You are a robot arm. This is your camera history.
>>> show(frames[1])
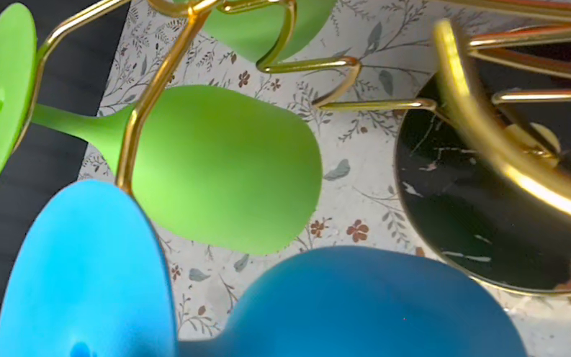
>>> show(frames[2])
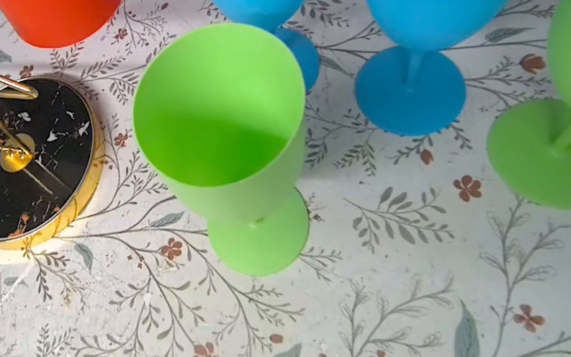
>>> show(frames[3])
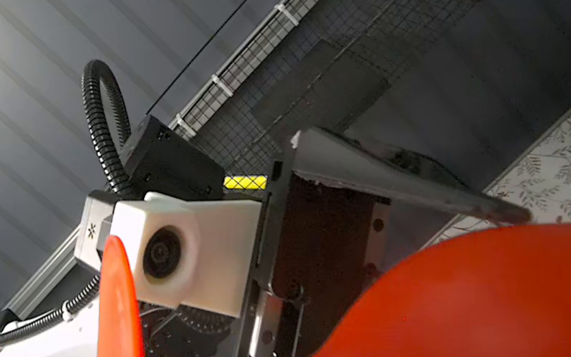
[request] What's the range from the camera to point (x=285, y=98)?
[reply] It's 692mm away.
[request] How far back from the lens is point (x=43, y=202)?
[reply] It's about 671mm away.
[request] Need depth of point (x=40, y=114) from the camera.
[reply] About 626mm from the camera.
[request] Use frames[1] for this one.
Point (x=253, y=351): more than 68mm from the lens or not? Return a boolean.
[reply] true
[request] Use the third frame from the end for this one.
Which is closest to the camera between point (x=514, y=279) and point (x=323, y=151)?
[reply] Looks like point (x=514, y=279).
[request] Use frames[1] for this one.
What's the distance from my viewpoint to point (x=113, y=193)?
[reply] Around 102mm.
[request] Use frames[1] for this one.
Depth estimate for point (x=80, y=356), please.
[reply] Maybe 106mm.
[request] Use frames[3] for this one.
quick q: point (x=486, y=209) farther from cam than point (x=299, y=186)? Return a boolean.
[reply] false
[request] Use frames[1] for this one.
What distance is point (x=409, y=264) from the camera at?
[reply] Close to 195mm.
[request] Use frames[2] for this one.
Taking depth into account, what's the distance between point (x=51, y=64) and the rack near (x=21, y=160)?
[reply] Looks like 114mm.
